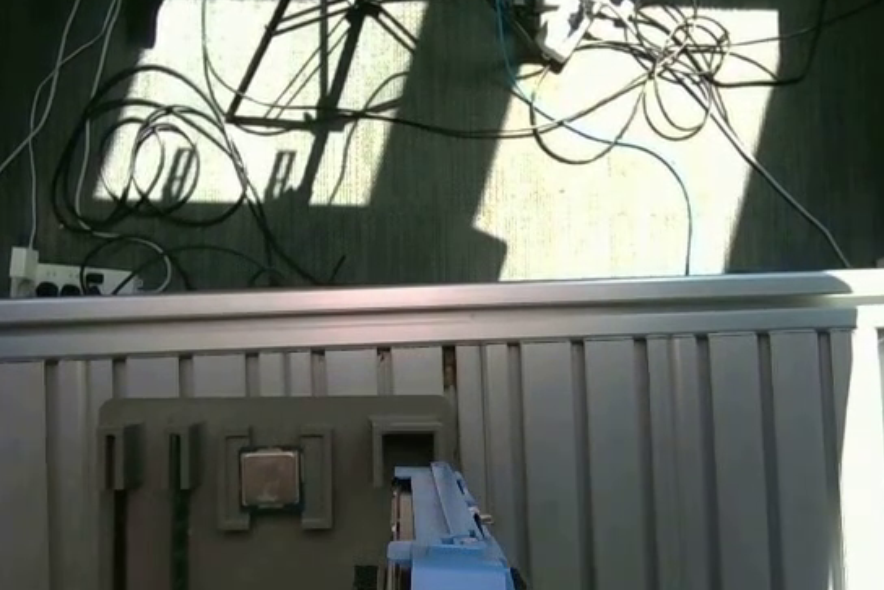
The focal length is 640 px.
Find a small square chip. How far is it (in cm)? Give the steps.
Pixel: (270, 475)
Endpoints: (241, 478), (299, 478)
Span in the image = 299 - 241 = 58 px
Real span ≈ 3.3 cm
Depth = focal length × real span / span in the image = 640 × 3.3 / 58 = 36.4 cm
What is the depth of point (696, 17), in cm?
129.7
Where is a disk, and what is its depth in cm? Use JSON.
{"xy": [452, 546], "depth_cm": 13.1}
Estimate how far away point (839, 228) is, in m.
1.294
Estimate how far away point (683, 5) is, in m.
1.297
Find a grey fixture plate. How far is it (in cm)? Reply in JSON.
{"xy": [176, 577], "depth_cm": 36.4}
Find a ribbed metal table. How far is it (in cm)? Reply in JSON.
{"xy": [665, 431], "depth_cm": 40.0}
